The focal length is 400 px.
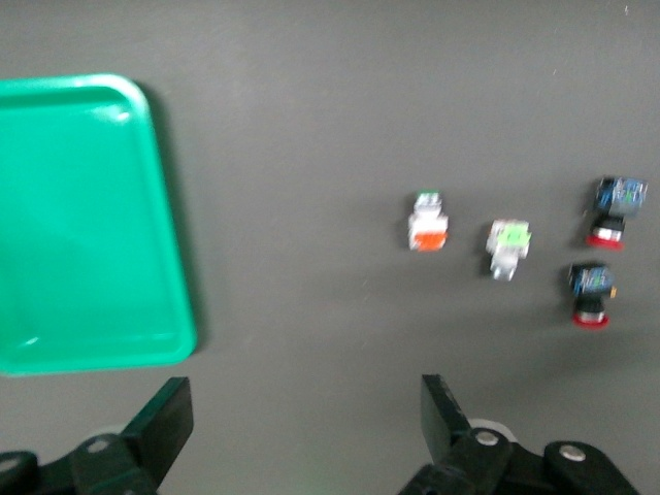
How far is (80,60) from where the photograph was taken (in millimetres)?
412

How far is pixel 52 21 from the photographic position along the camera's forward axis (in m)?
0.401

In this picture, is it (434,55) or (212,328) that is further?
(212,328)

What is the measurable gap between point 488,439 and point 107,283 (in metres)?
0.500

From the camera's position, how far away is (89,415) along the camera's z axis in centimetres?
55.0

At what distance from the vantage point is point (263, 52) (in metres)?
0.411

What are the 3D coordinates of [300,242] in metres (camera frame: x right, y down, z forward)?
(-0.039, -0.011, 0.475)

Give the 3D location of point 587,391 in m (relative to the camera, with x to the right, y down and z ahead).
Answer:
(0.349, 0.192, 0.544)

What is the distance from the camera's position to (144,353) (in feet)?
1.627

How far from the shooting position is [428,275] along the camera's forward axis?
48.9 cm

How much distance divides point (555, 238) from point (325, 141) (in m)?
0.296

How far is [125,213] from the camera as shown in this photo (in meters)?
0.462

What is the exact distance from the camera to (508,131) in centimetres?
43.7

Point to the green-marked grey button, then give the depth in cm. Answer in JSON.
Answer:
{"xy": [507, 240], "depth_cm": 44.7}

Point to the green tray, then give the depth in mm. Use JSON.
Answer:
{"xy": [83, 227], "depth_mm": 467}

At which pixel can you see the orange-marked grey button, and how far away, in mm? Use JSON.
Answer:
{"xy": [429, 223], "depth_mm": 442}

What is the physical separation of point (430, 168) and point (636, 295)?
1.033ft

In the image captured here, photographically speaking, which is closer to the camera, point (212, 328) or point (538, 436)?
point (212, 328)

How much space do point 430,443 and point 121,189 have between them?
44.1 centimetres

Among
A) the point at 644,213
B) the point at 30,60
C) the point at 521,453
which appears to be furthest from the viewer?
the point at 644,213
